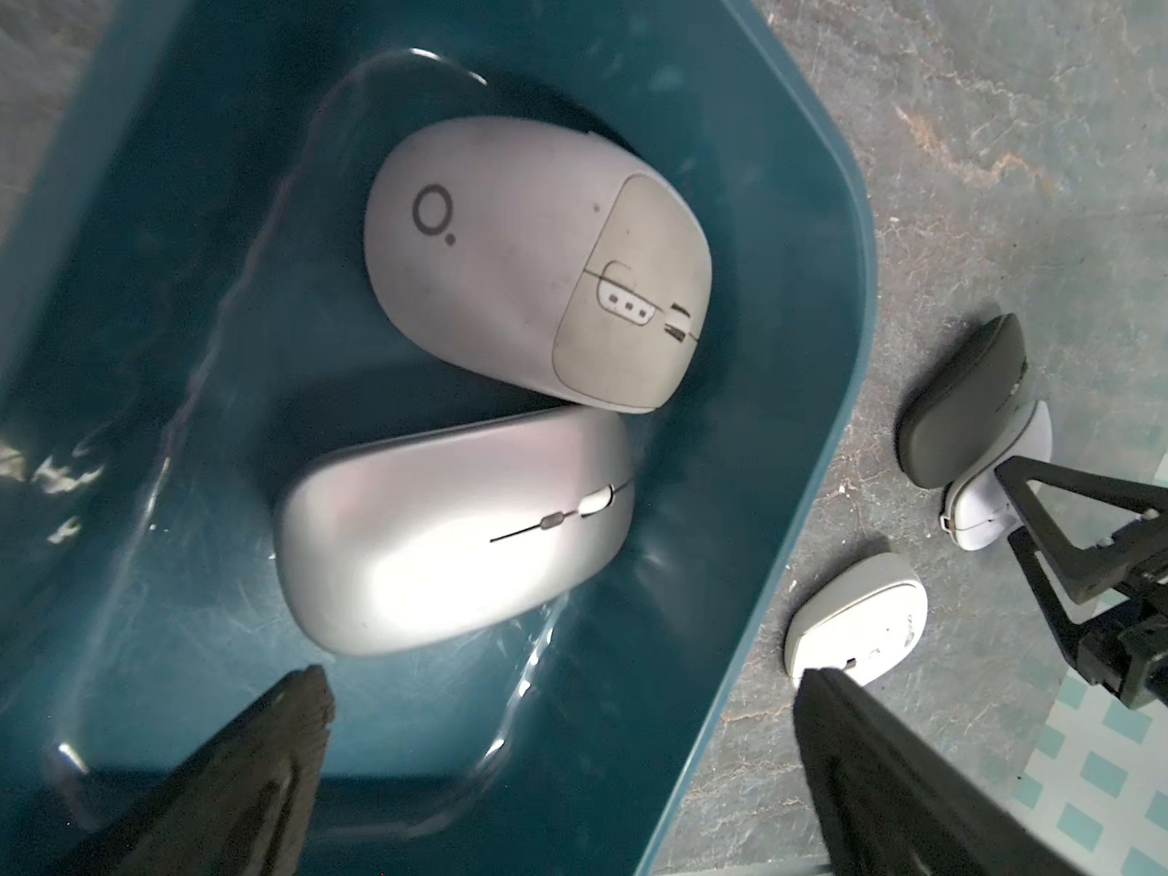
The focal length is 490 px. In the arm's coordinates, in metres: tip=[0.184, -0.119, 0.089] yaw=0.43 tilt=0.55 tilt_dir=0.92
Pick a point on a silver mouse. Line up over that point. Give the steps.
Silver mouse: at (438, 531)
Where the gripper would land: (471, 580)
Gap right in the image ≈ -0.009 m
Gap up in the image ≈ 0.015 m
Image right, in the arm's axes = (cos(yaw), sin(yaw)) = (cos(0.43), sin(0.43)) = (0.909, 0.417)
Image up, in the arm's axes = (-sin(yaw), cos(yaw)) = (-0.417, 0.909)
Move = gap right * image right + gap up * image up = -0.009 * (0.909, 0.417) + 0.015 * (-0.417, 0.909) = (-0.014, 0.010) m
Goal = tip + move = (0.184, -0.119) + (-0.014, 0.010) = (0.170, -0.109) m
Distance to move = sqrt((-0.014)^2 + 0.010^2) = 0.017 m
Lined up before moving (within 0.02 m)? 0.017 < 0.02, so yes
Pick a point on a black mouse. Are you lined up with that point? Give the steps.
Black mouse: at (958, 415)
Where the gripper would land: (471, 580)
Gap right in the image ≈ 0.274 m
Gap up in the image ≈ 0.015 m
Image right, in the arm's axes = (cos(yaw), sin(yaw)) = (cos(0.43), sin(0.43)) = (0.909, 0.417)
Image up, in the arm's axes = (-sin(yaw), cos(yaw)) = (-0.417, 0.909)
Move = gap right * image right + gap up * image up = 0.274 * (0.909, 0.417) + 0.015 * (-0.417, 0.909) = (0.243, 0.128) m
Goal = tip + move = (0.184, -0.119) + (0.243, 0.128) = (0.427, 0.009) m
Distance to move = sqrt(0.243^2 + 0.128^2) = 0.275 m
Lined up (within 0.02 m)? 0.275 >= 0.02, so no
